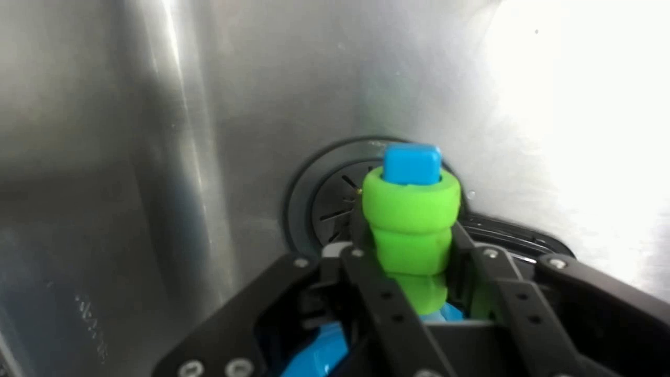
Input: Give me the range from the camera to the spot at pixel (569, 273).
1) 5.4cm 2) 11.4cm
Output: 2
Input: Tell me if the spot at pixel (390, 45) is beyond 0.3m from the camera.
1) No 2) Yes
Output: 1
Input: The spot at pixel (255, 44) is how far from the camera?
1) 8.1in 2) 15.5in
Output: 1
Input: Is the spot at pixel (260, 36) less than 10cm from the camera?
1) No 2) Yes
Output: 1
